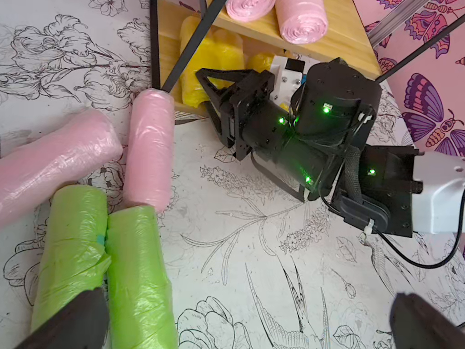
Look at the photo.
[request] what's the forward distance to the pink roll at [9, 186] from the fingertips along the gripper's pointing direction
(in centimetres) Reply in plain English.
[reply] The axial distance from the jaws to the pink roll at [9, 186] is 16 centimetres.
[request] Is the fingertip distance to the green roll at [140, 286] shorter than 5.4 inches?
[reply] no
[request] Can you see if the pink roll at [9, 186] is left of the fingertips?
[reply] yes
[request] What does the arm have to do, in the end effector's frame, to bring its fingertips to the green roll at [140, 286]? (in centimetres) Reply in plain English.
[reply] In the end effector's own frame, reaching the green roll at [140, 286] takes a move of 10 centimetres to the left, 15 centimetres down and 13 centimetres forward.
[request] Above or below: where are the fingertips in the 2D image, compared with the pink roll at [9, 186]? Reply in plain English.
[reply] In the 2D image, the fingertips are below the pink roll at [9, 186].
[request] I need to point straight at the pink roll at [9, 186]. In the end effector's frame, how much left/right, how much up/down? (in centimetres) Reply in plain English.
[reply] In the end effector's frame, pointing the fingers straight at the pink roll at [9, 186] calls for a shift of 21 centimetres to the left and 7 centimetres down.
